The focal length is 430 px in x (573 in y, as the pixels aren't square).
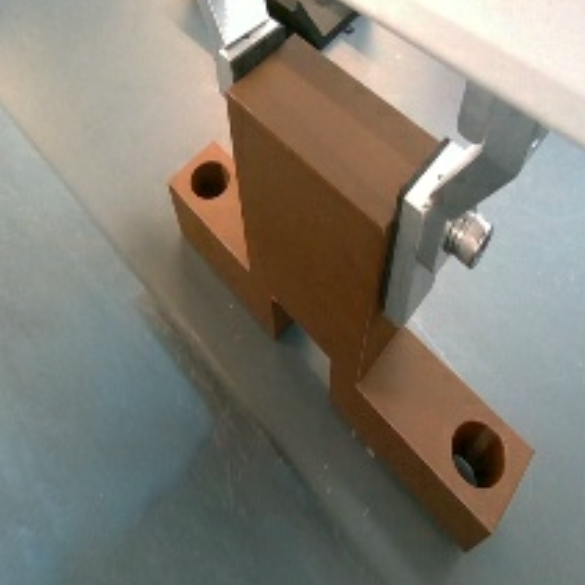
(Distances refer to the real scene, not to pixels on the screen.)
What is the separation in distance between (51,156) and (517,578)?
0.292m

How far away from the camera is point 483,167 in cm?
9.4

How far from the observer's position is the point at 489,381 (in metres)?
0.202

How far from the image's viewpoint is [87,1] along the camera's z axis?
1.064 feet

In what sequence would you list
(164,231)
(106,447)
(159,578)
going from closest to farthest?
(159,578) < (106,447) < (164,231)

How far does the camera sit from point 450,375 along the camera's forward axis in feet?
0.553

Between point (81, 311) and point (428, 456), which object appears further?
point (81, 311)

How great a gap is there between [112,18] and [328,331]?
0.867 ft

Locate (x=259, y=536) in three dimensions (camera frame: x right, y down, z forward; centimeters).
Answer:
(-1.1, 6.2, 14.3)

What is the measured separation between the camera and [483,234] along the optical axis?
0.351 ft

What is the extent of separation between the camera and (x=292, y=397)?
19.9cm

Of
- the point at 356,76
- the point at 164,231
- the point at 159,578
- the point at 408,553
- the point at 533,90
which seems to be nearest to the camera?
the point at 533,90

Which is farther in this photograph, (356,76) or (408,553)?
(356,76)

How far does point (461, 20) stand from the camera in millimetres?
70

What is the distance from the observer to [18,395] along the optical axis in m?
0.132

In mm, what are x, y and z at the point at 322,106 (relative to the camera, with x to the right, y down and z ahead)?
(9, -41, 129)

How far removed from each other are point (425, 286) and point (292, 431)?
0.090 meters

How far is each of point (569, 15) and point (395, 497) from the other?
153 millimetres

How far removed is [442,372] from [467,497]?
0.121ft

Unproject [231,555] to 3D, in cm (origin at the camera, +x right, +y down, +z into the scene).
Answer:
(-1.9, 6.2, 13.2)

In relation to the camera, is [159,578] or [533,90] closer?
[533,90]

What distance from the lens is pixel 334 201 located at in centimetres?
11.8

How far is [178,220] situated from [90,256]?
47 mm
